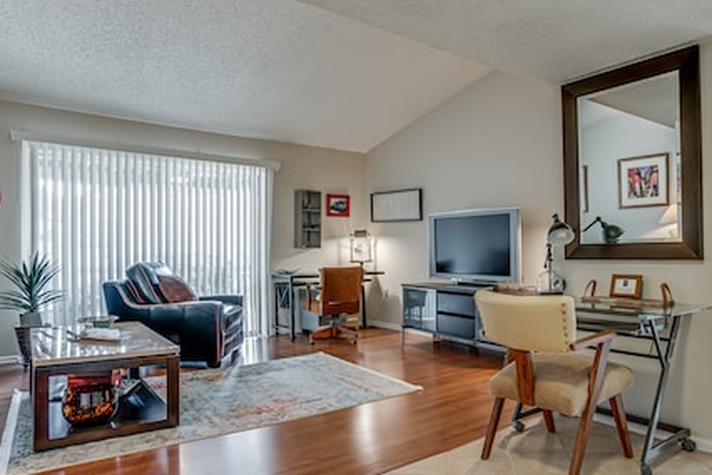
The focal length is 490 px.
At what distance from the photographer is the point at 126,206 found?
5299 millimetres

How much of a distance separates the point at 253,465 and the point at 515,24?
8.07 feet

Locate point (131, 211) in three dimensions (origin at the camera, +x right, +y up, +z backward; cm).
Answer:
(-229, 26, -533)

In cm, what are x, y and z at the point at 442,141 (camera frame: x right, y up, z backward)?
(101, 111, -567)

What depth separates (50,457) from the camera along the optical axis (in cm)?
257

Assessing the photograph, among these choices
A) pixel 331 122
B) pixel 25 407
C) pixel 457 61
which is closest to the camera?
pixel 25 407

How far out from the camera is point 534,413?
291cm

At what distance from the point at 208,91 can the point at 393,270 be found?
118 inches

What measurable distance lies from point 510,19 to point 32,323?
14.6ft

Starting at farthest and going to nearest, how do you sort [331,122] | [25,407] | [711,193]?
[331,122], [25,407], [711,193]

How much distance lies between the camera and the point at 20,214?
15.7 feet

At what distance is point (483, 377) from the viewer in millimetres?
3904

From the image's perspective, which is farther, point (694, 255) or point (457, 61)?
point (457, 61)

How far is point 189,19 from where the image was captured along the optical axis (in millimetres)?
3886

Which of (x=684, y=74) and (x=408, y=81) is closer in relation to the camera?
(x=684, y=74)

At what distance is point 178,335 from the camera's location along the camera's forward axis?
14.3ft

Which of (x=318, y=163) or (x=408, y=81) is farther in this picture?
(x=318, y=163)

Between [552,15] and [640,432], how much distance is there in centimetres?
223

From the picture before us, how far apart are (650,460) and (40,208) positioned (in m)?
5.25

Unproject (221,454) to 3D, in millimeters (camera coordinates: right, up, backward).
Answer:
(-666, -1092, -2544)

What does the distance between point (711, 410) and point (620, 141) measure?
1.53 metres

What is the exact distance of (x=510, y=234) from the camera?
4522 millimetres

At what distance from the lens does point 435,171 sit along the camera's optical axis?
18.9 ft
